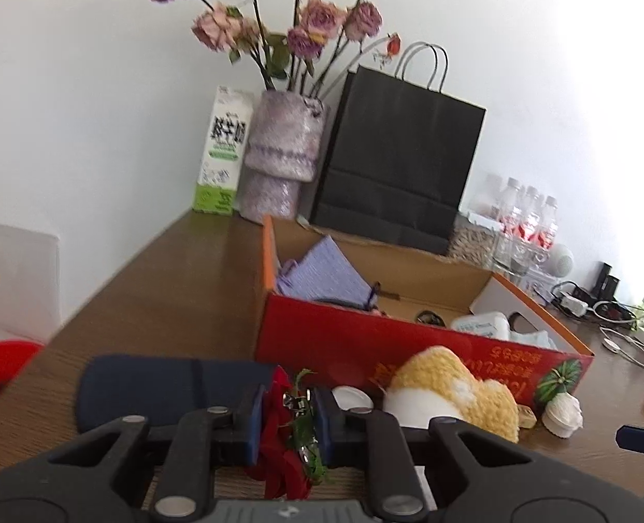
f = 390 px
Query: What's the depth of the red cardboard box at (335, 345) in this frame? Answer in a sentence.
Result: The image puts the red cardboard box at (335, 345) at a depth of 26.3cm.
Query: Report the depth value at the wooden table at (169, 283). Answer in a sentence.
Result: In camera coordinates, the wooden table at (169, 283) has a depth of 38.5cm.
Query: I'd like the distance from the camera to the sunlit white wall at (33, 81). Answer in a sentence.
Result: The sunlit white wall at (33, 81) has a depth from the camera of 65.2cm.
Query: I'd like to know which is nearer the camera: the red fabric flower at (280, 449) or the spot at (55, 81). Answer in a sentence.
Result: Of the two, the red fabric flower at (280, 449) and the spot at (55, 81), the one nearest the camera is the red fabric flower at (280, 449).
